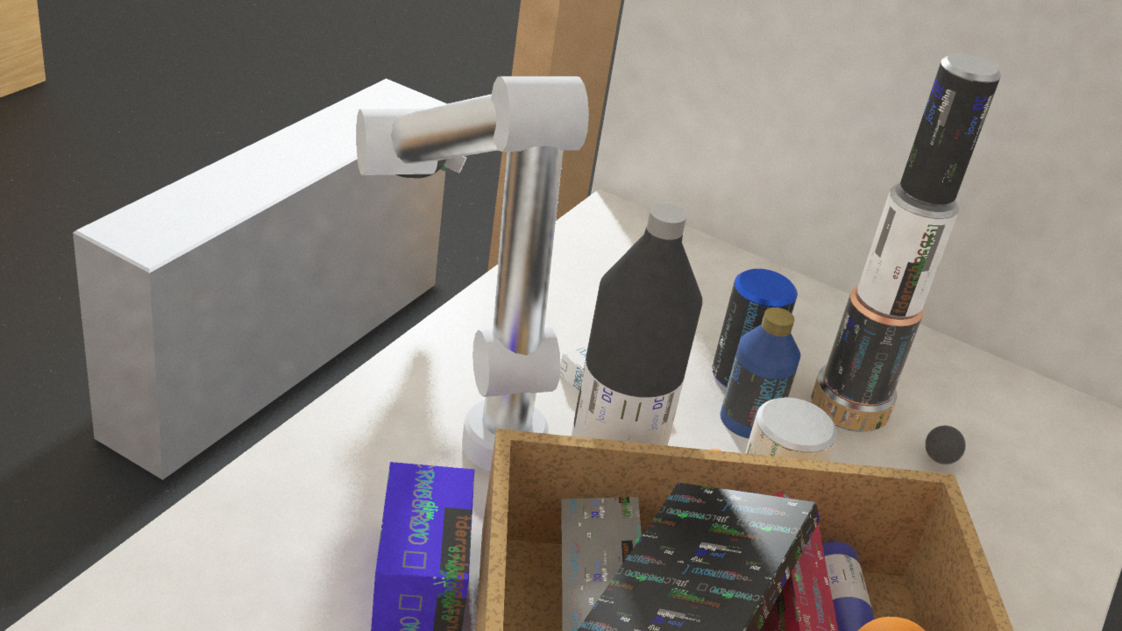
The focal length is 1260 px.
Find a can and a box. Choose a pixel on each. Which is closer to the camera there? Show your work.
Can: pixel (905, 255), depth ≈ 119.2 cm
Box: pixel (423, 549), depth ≈ 99.7 cm
Compare the depths: 99.7 < 119.2
Answer: box
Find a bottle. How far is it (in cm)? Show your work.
Position in the image: (641, 337)
Opposite edges: (593, 314), (694, 333)
Size in the image = √((694 - 593)² + (333 - 314)²) = 103 px
True size ≈ 8.5 cm
Depth = focal length × true size / size in the image = 1260 × 8.5 / 103 = 104.0 cm
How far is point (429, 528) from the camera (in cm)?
101.6
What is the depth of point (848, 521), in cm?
110.9
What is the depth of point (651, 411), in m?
1.077
